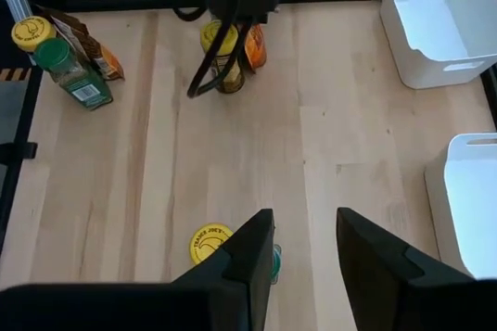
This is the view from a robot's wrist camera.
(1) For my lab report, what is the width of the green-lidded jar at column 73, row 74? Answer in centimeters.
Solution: roughly 4.2 cm
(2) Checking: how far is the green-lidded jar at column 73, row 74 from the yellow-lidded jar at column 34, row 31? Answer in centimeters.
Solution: roughly 6.8 cm
